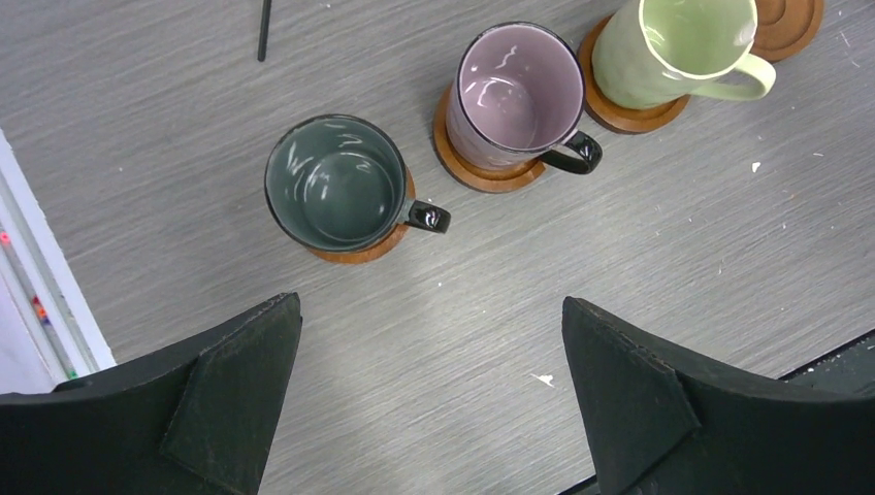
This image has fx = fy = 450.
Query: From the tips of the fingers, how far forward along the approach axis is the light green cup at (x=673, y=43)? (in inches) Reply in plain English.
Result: The approach-axis offset between the TCP and the light green cup at (x=673, y=43) is 11.0 in.
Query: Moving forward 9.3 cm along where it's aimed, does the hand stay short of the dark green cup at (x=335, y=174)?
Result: Yes
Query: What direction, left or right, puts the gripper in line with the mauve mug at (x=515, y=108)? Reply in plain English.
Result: Relative to my fingers, the mauve mug at (x=515, y=108) is on my right.
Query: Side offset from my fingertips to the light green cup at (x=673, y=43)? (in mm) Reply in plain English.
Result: The off-center distance of the light green cup at (x=673, y=43) from the gripper centerline is 196 mm right.
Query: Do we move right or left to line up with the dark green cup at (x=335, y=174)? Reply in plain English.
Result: Relative to my fingers, the dark green cup at (x=335, y=174) is on my left.
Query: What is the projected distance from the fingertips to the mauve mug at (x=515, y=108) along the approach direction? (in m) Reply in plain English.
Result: The axial distance from the jaws to the mauve mug at (x=515, y=108) is 0.256 m.
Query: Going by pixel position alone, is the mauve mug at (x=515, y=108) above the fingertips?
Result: Yes.
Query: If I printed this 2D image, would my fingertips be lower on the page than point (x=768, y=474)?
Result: No.
